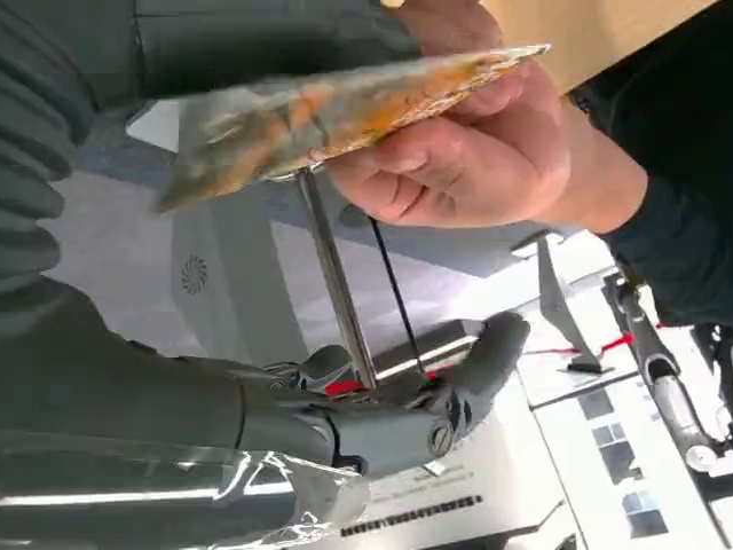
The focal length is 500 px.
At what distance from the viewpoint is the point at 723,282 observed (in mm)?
575

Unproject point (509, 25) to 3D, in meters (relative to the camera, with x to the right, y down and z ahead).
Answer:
(0.114, -0.199, 0.389)

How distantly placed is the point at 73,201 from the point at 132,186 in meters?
0.171

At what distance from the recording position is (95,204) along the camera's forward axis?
1563 mm

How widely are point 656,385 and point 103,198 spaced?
1883mm

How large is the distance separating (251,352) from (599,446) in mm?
5002

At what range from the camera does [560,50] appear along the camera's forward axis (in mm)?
441

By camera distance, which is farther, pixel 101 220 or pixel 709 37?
pixel 101 220

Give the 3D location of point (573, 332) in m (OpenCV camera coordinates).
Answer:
(1.386, 0.387, 3.245)

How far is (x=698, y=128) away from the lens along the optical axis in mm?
595

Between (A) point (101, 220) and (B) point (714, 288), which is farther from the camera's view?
(A) point (101, 220)

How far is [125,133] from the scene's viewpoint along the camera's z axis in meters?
1.341

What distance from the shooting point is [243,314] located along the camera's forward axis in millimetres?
1124

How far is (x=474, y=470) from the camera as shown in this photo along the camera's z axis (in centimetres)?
501.1

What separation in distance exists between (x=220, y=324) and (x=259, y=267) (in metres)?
0.184

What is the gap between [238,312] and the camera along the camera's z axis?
1.113m

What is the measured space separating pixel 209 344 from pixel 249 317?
0.106m

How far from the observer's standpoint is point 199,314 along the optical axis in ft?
3.761

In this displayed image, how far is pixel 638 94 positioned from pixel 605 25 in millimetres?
280

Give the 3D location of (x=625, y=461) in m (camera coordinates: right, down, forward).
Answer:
(2.626, 1.885, 4.844)
